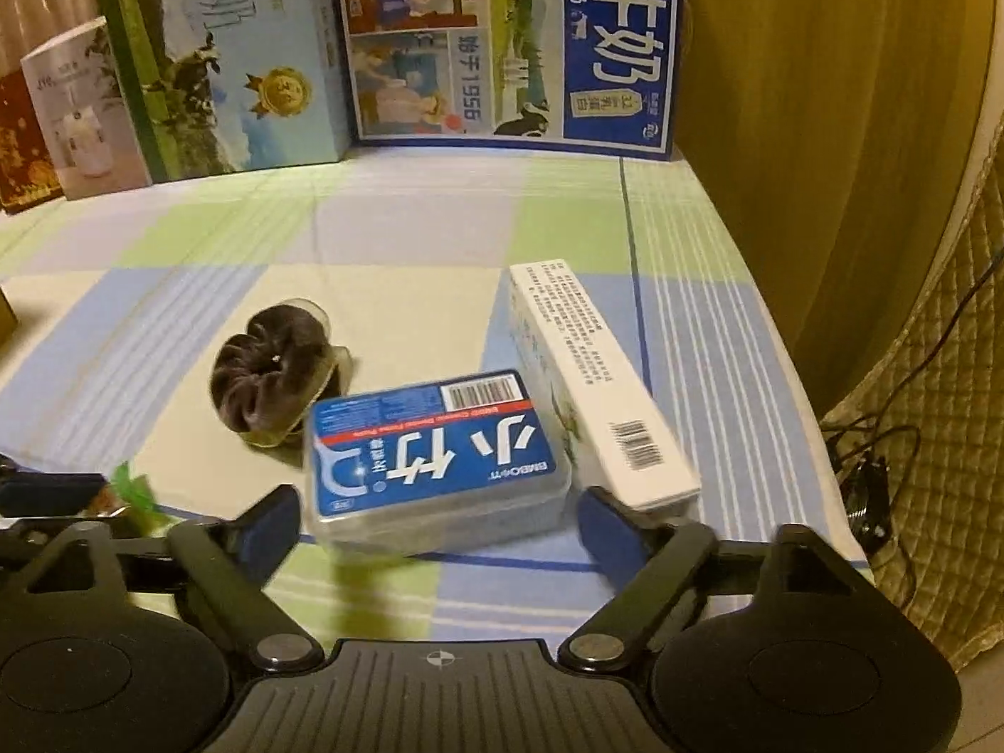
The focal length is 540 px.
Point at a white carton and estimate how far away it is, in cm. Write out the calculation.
Pixel: (577, 373)
Edge pixels: (548, 411), (631, 364)
Span in the image = √((631 − 548)² + (411 − 364)²) = 95 px
True span ≈ 3.5 cm
Depth = focal length × true span / span in the image = 540 × 3.5 / 95 = 19.9 cm
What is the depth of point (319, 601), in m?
0.17
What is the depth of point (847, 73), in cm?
38.4
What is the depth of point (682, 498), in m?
0.14
